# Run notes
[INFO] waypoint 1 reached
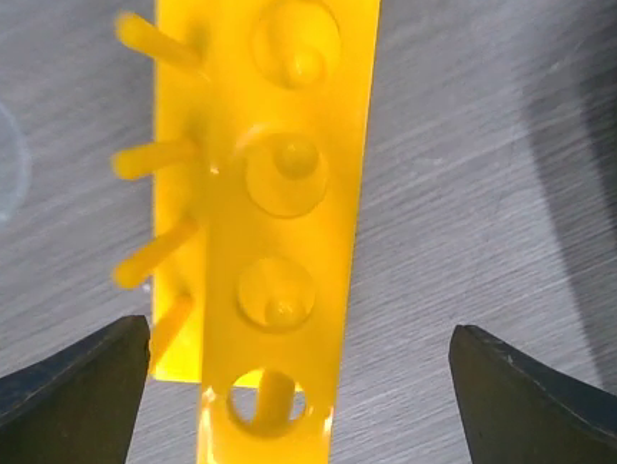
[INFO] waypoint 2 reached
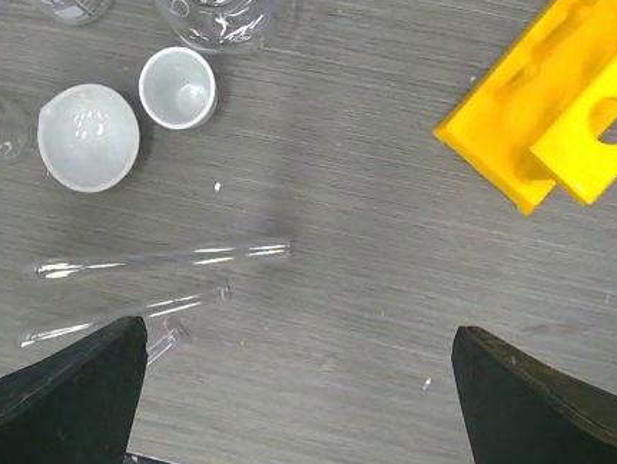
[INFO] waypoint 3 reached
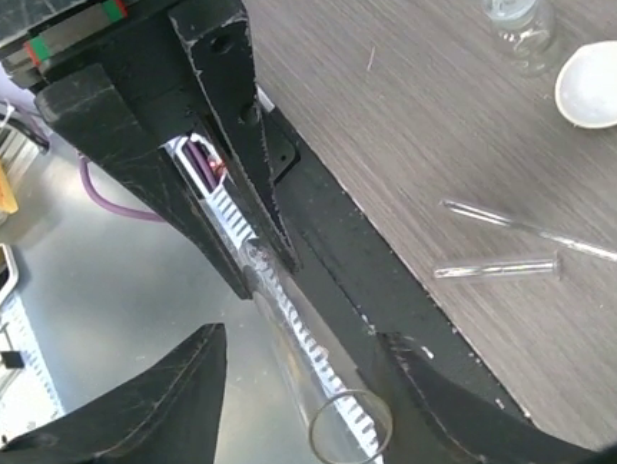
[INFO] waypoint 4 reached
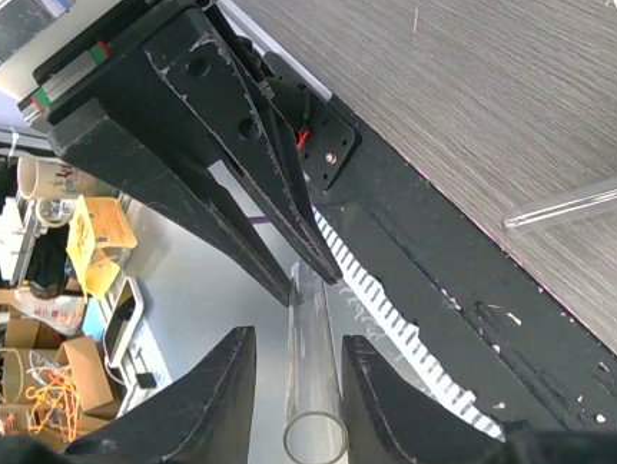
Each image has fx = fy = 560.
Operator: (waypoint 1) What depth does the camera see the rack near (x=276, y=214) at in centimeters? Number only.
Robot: 14.2
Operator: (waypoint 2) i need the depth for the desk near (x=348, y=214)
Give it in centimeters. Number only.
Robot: 36.0
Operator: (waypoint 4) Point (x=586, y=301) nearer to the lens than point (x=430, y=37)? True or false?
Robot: True.
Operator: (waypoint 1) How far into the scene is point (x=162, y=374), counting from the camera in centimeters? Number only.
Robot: 23.5
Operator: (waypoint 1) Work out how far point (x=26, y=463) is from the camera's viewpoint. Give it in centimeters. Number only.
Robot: 8.5
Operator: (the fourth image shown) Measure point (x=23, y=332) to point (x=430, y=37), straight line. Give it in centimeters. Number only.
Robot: 371.7
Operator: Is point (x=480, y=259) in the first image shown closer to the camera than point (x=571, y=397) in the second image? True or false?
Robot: False.
